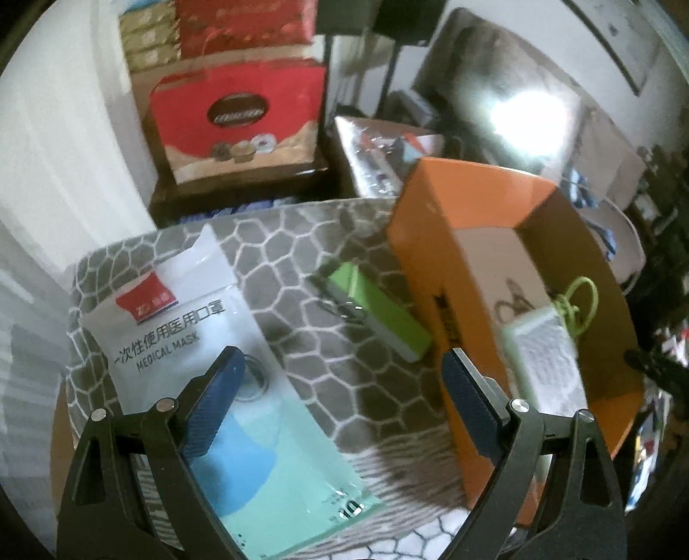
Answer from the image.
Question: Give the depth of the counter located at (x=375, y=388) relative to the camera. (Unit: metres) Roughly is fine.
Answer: The camera is 0.20 metres from the counter located at (x=375, y=388).

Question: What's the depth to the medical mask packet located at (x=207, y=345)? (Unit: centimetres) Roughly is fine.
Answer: Estimated at 17 centimetres.

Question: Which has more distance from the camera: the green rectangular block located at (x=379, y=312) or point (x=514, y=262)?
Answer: Point (x=514, y=262) is more distant.

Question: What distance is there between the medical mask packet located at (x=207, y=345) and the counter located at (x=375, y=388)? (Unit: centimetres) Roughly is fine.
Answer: About 13 centimetres apart.

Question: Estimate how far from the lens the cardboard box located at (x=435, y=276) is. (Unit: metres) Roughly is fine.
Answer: Approximately 0.19 metres.

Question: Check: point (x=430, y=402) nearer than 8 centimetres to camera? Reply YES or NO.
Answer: NO

